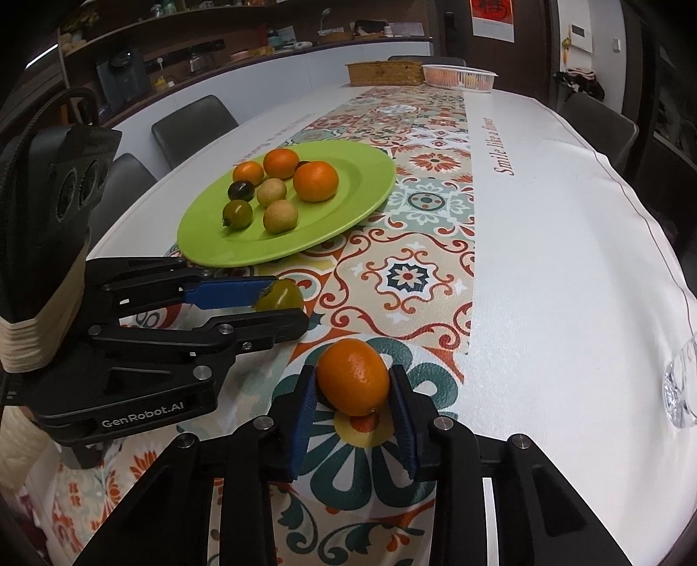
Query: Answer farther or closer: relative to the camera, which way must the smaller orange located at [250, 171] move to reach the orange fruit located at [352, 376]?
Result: closer
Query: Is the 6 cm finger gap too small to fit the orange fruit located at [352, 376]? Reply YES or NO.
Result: NO
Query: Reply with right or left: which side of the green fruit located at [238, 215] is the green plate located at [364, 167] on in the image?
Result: right
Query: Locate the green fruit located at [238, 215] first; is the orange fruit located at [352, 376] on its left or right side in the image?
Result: right
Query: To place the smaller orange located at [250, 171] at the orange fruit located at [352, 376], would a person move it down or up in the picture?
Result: down
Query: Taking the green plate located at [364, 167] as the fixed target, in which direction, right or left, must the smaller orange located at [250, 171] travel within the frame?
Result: right
